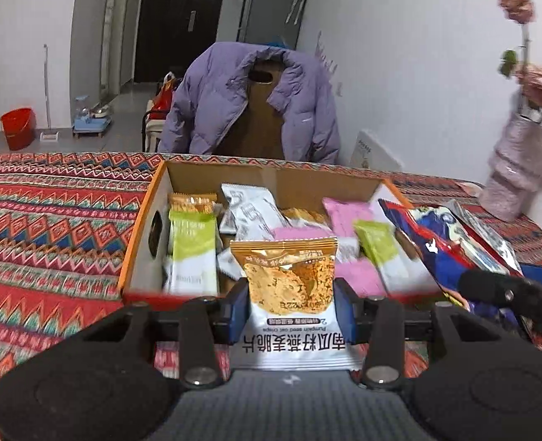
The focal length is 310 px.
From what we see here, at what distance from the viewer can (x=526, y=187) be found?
0.492 m

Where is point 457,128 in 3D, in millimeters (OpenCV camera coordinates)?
(605, -298, 853)

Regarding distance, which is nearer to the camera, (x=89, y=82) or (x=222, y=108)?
(x=222, y=108)

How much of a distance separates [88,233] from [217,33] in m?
4.416

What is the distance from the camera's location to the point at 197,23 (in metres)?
3.664

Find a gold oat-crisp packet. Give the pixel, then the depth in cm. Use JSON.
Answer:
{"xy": [289, 285], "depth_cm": 13.6}

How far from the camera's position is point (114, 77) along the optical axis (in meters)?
3.233

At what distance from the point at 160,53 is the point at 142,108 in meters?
1.428

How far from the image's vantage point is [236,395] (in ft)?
0.183

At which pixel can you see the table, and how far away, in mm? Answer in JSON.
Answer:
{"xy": [45, 223], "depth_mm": 333}

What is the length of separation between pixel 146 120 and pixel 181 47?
10.777ft

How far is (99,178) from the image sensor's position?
0.443 metres

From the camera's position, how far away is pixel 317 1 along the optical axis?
2037 millimetres

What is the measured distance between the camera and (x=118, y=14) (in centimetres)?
278.1

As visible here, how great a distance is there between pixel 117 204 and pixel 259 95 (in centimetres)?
81.6

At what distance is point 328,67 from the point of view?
1.864 m

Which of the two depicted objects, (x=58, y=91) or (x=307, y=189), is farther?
(x=58, y=91)

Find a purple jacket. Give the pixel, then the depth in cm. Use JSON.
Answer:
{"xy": [220, 98], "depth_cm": 103.7}

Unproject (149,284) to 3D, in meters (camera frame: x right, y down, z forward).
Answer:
(-0.108, 0.057, 0.257)

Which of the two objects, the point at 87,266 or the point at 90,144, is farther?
the point at 90,144

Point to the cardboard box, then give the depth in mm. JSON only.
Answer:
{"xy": [145, 223], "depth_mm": 285}
